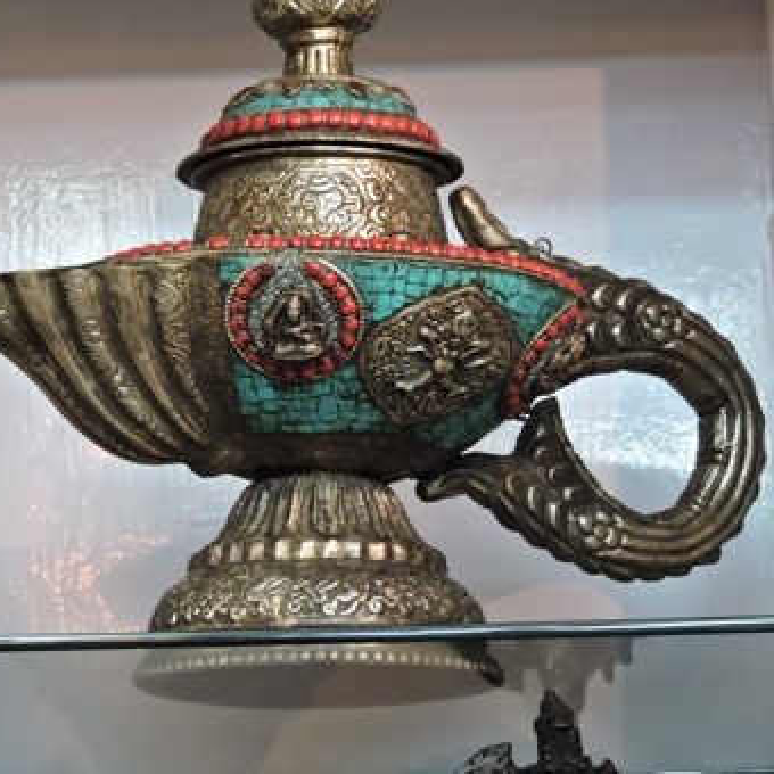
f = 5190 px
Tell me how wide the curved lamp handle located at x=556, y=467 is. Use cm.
For the curved lamp handle located at x=556, y=467, the width is 13 cm.
